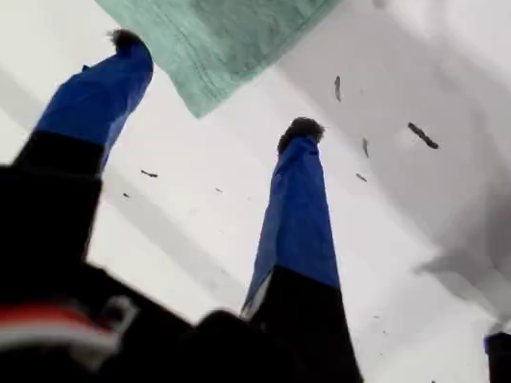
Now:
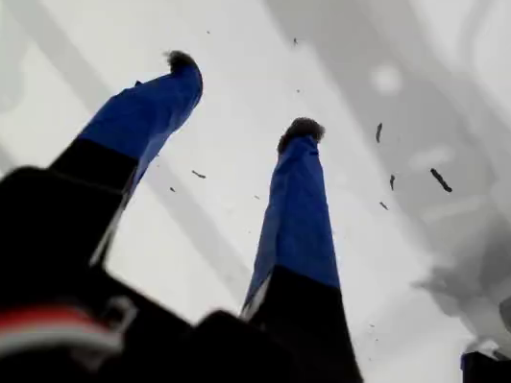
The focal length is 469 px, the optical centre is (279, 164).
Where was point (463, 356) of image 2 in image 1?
[486, 338]
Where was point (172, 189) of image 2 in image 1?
[126, 195]
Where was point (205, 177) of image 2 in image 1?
[156, 175]
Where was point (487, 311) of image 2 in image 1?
[503, 287]
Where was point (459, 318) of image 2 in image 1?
[473, 298]
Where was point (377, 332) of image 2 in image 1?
[382, 324]
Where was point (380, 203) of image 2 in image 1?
[357, 174]
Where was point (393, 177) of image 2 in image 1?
[365, 141]
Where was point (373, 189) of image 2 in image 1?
[345, 162]
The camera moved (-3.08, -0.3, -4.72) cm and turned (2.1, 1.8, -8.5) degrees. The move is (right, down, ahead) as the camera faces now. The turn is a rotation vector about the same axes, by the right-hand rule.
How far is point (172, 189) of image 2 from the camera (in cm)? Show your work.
Match in image 1: (126, 195)
Lens distortion: small
Without the rotation = (126, 195) rotated by (-2.1, -1.8, 8.5) degrees = (105, 188)
Disparity in x = 105 - 172 = -67 px
Pixels from centre = 105 - 279 = -174 px
Depth = (focal length * move right - pixels from centre * move ahead) / disparity = (469 * (-3.08) - (-174) * (-4.72)) / (-67) = (-1444.52 - 821.28) / (-67) = -2265.8 / (-67) = 33.8 cm
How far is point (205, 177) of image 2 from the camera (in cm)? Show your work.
Match in image 1: (156, 175)
Lens distortion: small
Without the rotation = (156, 175) rotated by (-2.1, -1.8, 8.5) degrees = (139, 173)
Disparity in x = 139 - 205 = -66 px
Pixels from centre = 139 - 279 = -140 px
Depth = (focal length * move right - pixels from centre * move ahead) / disparity = (469 * (-3.08) - (-140) * (-4.72)) / (-66) = (-1444.52 - 660.8) / (-66) = -2105.32 / (-66) = 31.9 cm
